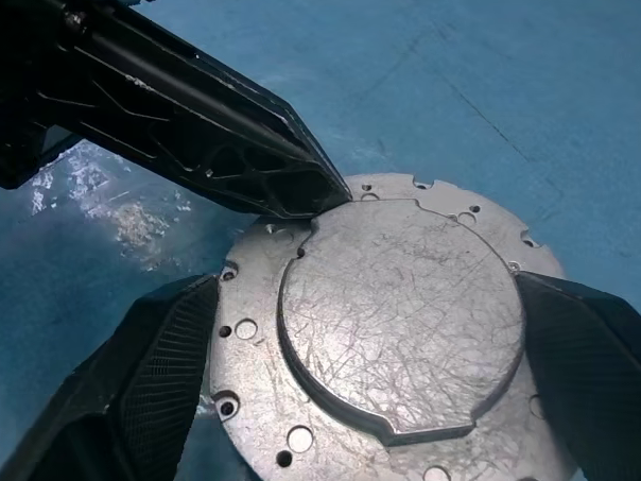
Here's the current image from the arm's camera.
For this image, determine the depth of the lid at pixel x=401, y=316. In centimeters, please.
9.0cm.

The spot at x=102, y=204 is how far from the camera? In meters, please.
0.160m.

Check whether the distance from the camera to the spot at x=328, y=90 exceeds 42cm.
No.

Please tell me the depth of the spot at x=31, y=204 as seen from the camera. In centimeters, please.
15.8cm.

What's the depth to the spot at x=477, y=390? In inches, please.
3.2in.

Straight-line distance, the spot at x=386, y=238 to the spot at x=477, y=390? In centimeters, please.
3.8cm.

